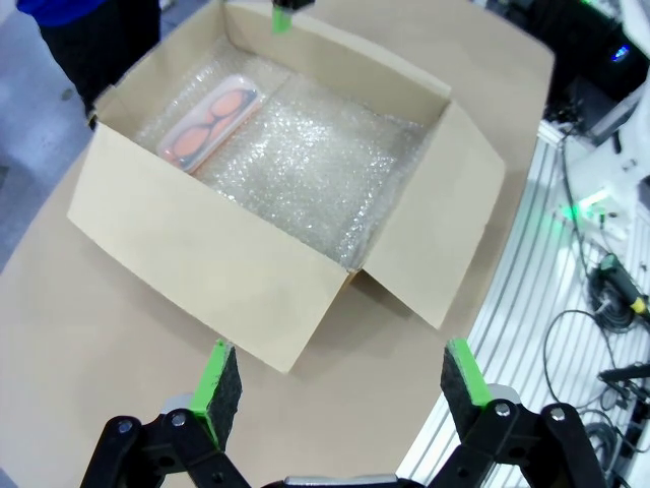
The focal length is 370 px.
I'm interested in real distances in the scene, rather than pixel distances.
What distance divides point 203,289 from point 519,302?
550mm

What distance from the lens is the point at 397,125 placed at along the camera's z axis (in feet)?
1.609

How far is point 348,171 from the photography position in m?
0.470

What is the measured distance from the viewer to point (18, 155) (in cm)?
136.8

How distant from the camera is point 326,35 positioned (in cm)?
42.9

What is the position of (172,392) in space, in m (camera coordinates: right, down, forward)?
(-0.175, 0.165, 0.377)

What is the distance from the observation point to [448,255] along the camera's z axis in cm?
38.5

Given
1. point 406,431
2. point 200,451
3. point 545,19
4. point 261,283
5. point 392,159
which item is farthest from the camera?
point 545,19

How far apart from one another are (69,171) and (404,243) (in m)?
0.470

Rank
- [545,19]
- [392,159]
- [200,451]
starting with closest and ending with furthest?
[200,451]
[392,159]
[545,19]

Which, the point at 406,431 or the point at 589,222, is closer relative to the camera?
the point at 406,431

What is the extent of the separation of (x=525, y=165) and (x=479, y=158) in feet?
0.559

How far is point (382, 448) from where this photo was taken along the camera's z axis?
1.259 ft

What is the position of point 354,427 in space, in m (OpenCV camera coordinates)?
(0.035, 0.204, 0.389)

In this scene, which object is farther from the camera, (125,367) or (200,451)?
(125,367)

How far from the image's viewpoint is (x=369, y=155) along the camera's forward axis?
1.573ft

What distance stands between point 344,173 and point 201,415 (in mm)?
401

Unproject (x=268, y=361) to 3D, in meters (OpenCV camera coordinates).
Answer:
(-0.058, 0.115, 0.366)

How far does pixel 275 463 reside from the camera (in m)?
0.367

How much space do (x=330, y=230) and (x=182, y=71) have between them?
1.032 feet

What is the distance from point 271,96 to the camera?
1.614 feet

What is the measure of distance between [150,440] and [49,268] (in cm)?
43.9

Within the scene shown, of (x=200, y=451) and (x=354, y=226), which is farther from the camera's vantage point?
(x=354, y=226)
